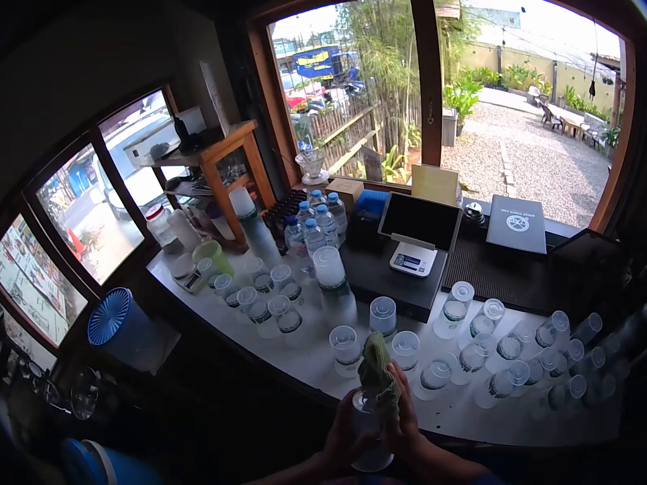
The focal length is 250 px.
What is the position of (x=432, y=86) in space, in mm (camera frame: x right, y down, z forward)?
(346, -499, 627)

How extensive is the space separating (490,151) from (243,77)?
4385 mm

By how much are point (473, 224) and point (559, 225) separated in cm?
44.8

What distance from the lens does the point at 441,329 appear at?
616 mm

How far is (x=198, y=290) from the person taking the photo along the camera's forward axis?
88.2 centimetres

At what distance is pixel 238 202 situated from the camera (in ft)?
2.329

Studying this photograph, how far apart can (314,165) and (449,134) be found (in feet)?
12.772

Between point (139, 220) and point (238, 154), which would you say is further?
point (139, 220)

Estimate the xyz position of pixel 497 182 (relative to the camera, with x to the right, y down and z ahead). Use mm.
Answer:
(2457, -836, 2809)

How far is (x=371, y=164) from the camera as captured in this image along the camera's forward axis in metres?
1.064

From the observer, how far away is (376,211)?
2.555 feet

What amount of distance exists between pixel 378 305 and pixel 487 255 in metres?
0.523

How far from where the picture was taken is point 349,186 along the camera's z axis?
0.878m

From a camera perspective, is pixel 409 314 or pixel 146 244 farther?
pixel 146 244

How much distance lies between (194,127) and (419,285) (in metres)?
1.190

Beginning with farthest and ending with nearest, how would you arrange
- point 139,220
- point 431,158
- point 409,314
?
point 139,220, point 431,158, point 409,314

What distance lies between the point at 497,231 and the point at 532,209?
25.9cm

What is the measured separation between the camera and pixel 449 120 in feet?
11.289

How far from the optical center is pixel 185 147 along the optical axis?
2.646 ft

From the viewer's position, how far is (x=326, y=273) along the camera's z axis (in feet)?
1.755

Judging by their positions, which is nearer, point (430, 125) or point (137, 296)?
point (430, 125)

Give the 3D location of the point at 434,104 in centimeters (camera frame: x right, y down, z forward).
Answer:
(36.2, -45.3, 66.8)

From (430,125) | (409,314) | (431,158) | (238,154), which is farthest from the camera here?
(238,154)
